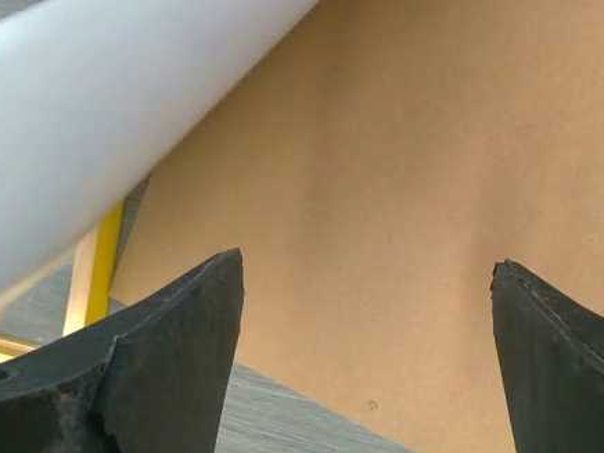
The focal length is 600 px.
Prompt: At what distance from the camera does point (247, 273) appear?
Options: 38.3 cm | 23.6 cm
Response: 38.3 cm

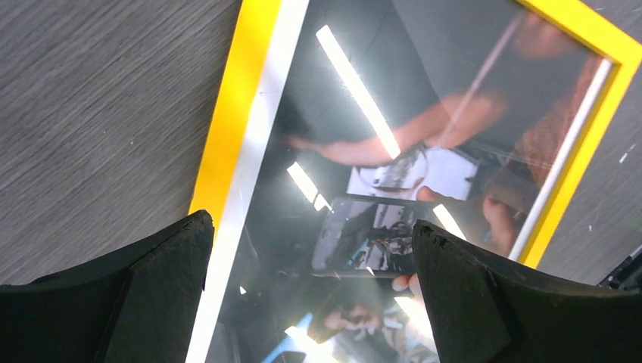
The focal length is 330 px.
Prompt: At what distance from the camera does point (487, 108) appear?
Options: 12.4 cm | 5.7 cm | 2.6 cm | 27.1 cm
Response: 27.1 cm

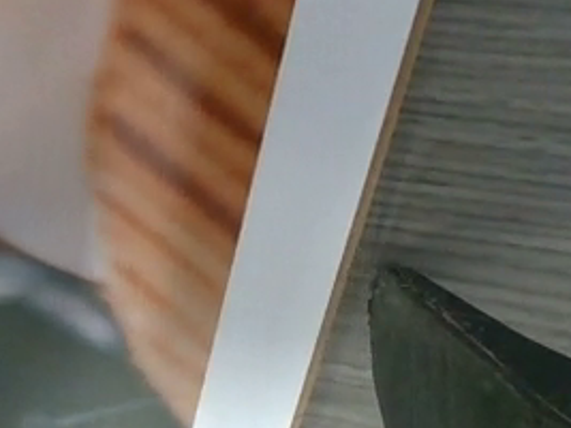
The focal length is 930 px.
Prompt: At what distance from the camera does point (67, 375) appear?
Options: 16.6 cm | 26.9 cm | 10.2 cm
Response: 16.6 cm

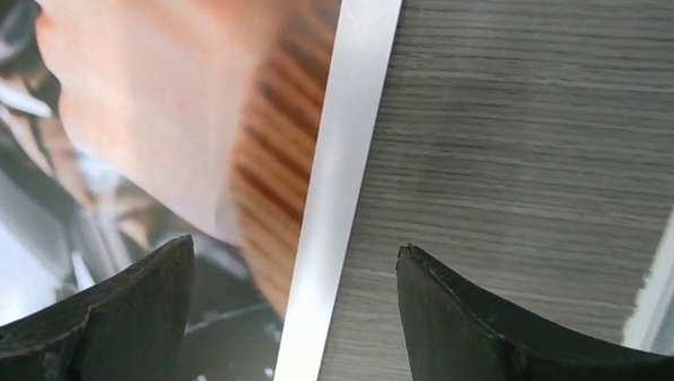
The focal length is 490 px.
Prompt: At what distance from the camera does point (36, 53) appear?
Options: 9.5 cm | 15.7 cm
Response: 15.7 cm

